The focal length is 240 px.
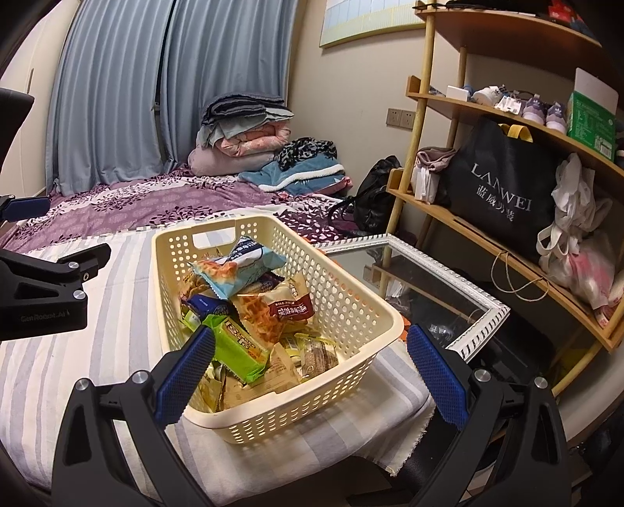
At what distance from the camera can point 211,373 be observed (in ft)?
0.59

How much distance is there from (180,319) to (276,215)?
700mm

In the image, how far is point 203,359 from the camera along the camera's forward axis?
0.09 m

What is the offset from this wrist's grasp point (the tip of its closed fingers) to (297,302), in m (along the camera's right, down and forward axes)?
(-0.018, 0.019, 0.162)

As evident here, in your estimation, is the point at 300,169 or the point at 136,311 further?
the point at 300,169

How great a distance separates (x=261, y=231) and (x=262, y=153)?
1168mm

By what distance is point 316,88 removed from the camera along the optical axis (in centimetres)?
134.0

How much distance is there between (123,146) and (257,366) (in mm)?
1711

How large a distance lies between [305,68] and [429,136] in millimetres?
1218

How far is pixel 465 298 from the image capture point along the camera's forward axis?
0.43 m

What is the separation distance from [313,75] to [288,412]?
1.82 metres

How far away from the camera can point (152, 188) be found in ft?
3.62

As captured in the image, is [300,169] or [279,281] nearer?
[279,281]

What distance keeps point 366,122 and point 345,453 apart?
1277mm

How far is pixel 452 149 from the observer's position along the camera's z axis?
56.8 centimetres

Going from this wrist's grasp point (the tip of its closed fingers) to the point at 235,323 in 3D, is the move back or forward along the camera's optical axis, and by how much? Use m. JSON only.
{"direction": "forward", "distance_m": 0.107}

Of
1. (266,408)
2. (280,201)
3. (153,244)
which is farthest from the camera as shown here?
(280,201)

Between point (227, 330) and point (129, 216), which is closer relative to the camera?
point (227, 330)

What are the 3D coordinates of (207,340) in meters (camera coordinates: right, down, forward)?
(-0.048, 0.038, 0.098)

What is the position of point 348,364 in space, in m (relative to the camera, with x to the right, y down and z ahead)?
(0.026, 0.074, 0.154)

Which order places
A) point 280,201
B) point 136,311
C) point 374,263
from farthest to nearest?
point 280,201 → point 374,263 → point 136,311

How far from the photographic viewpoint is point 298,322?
273 mm

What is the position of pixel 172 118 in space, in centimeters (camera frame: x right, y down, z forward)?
(-91.4, -91.1, 119.0)

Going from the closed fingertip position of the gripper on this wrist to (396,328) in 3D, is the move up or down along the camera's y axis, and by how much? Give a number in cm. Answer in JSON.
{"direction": "down", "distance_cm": 2.4}

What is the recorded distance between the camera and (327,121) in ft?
4.34

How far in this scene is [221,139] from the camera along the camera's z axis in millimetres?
1213

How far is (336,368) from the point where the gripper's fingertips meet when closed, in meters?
0.05
